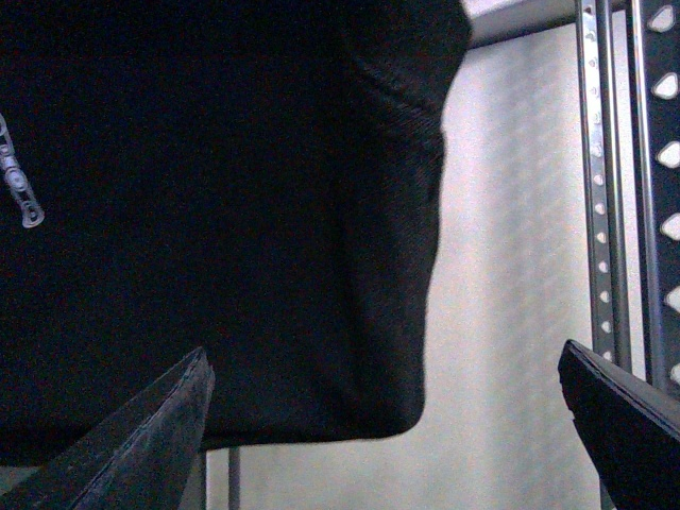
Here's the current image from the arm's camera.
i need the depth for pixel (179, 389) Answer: approximately 0.083 m
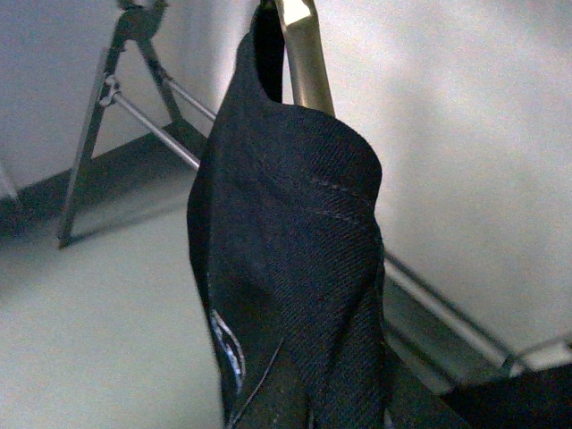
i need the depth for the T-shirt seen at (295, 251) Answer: approximately 0.070 m
